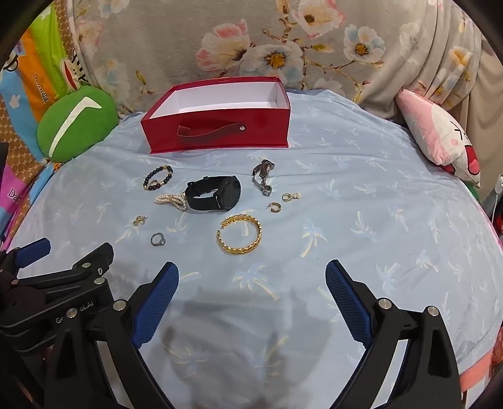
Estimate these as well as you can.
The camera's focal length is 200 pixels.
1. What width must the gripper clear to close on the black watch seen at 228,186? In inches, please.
approximately 3.3 in
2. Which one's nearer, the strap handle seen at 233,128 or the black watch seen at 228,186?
the black watch
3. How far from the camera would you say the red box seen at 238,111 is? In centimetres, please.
approximately 33.9 cm
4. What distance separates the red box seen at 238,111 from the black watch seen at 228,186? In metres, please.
approximately 0.176 m
